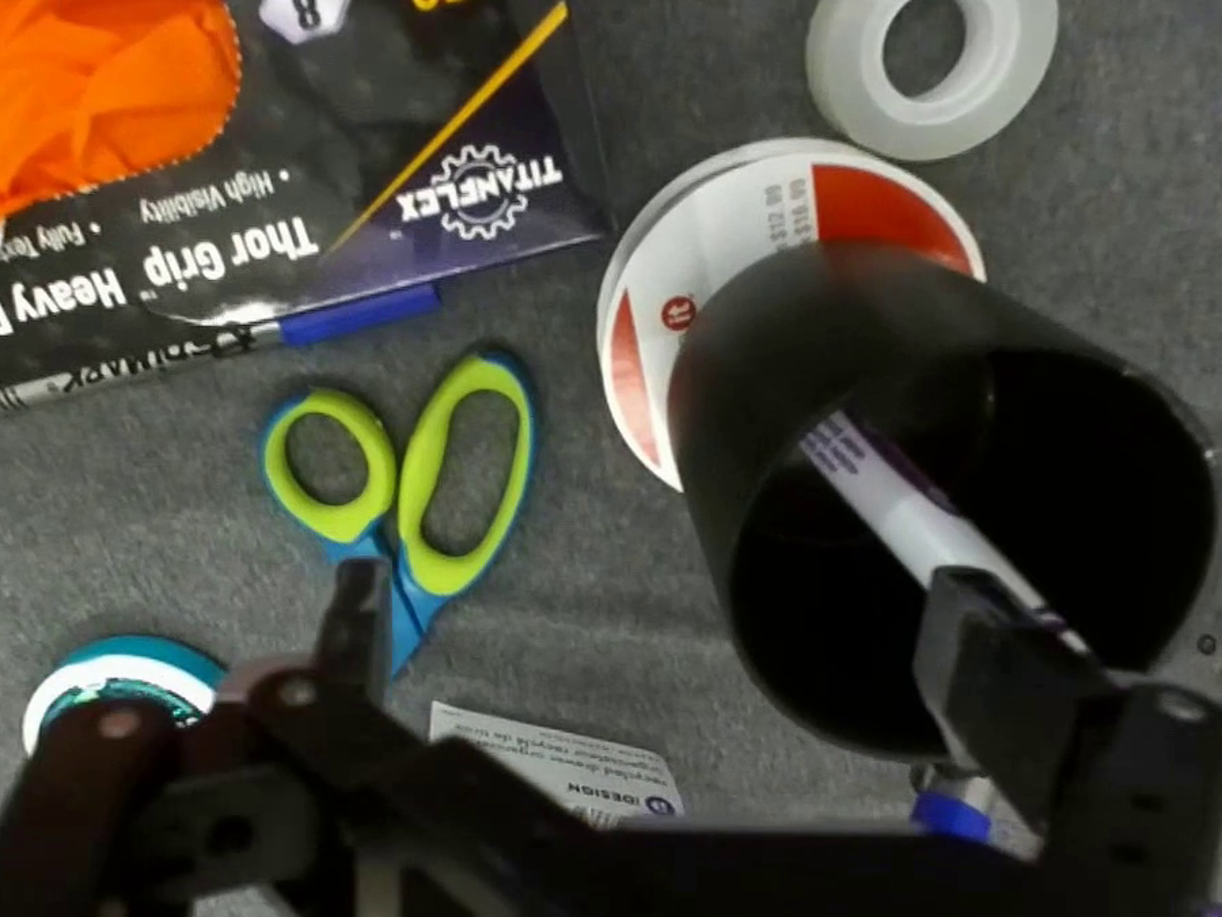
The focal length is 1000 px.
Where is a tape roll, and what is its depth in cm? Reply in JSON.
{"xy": [132, 667], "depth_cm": 34.1}
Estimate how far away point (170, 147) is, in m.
0.220
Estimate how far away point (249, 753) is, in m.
0.113
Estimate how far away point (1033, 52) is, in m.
0.246
